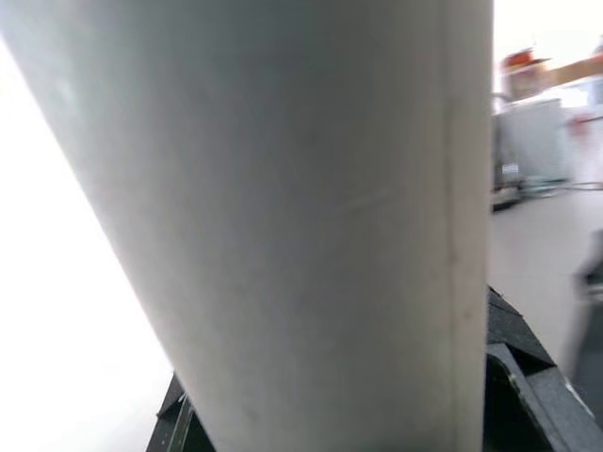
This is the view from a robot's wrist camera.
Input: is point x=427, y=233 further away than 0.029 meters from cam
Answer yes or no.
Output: Yes.
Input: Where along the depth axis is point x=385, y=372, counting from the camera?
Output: 0.057 meters.
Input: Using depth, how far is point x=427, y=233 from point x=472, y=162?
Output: 0.010 meters.
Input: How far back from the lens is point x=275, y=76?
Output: 0.041 meters.
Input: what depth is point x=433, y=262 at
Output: 0.050 meters.
